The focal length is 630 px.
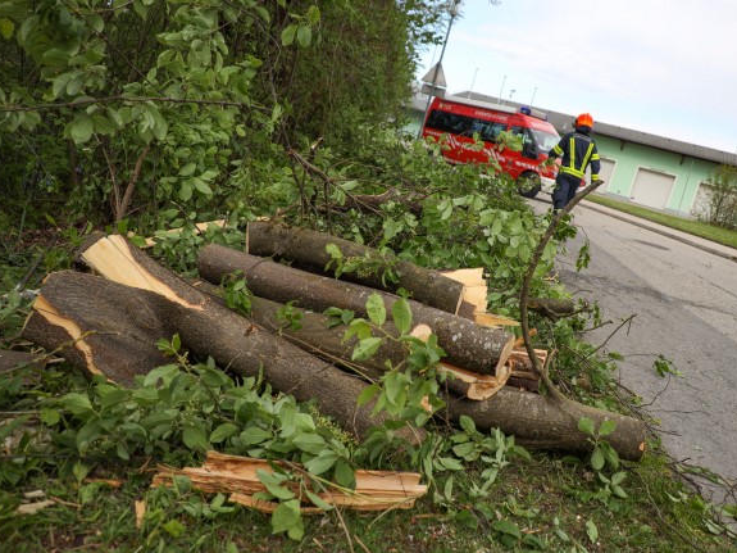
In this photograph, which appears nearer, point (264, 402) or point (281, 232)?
point (264, 402)

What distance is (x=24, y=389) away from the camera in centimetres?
262

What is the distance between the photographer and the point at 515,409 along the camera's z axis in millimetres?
3126

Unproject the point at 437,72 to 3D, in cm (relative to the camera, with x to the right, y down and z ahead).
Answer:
(192, -566, 1755)

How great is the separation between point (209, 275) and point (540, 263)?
81.9 inches

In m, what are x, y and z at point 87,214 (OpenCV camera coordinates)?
(-2.27, -0.50, 5.17)

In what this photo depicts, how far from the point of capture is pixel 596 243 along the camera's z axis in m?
12.4

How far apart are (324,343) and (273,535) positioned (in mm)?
1090

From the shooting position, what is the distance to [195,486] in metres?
2.28

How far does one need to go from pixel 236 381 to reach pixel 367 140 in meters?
5.55

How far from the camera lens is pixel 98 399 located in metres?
2.56

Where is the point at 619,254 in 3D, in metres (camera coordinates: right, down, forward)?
(4.52, -0.39, 11.30)

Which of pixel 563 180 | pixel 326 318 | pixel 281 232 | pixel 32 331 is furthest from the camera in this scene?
pixel 563 180

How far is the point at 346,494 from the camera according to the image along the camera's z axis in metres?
2.36

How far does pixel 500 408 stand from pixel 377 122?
27.5 ft

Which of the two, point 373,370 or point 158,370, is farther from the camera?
point 373,370

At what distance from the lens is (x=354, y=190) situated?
5210 mm

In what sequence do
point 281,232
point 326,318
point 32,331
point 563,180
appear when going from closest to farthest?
1. point 32,331
2. point 326,318
3. point 281,232
4. point 563,180

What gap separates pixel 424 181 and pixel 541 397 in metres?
3.50

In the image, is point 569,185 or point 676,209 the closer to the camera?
point 569,185

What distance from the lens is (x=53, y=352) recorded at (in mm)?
2682

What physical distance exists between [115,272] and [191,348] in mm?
584

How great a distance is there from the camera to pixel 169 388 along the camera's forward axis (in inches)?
90.3
